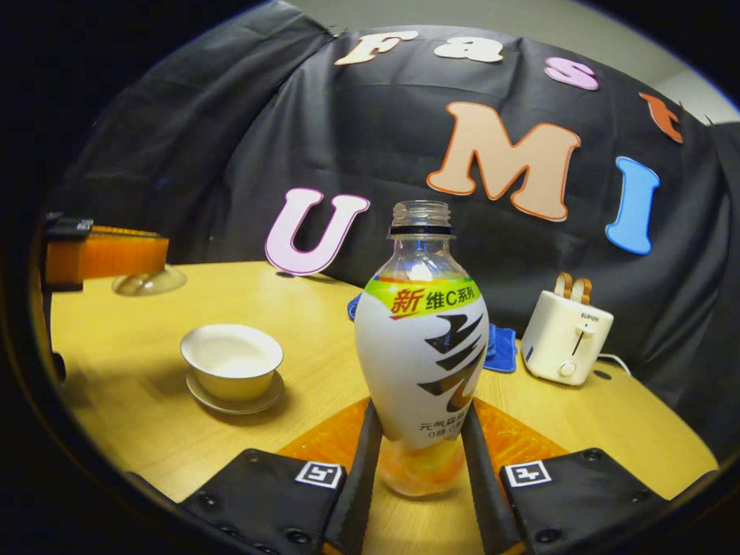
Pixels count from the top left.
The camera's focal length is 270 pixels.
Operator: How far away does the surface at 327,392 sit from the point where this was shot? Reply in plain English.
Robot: The camera is 0.253 m from the surface at 327,392.
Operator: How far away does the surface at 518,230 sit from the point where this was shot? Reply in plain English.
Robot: The camera is 0.508 m from the surface at 518,230.
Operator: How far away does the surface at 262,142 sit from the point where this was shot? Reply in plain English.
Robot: The camera is 0.728 m from the surface at 262,142.
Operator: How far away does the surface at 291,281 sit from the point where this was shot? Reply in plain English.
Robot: The camera is 0.668 m from the surface at 291,281.
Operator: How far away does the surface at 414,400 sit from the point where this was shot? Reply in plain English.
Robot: The camera is 0.091 m from the surface at 414,400.
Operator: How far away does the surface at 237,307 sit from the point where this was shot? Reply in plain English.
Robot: The camera is 0.406 m from the surface at 237,307.
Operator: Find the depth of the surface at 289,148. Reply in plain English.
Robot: 0.708 m from the camera.
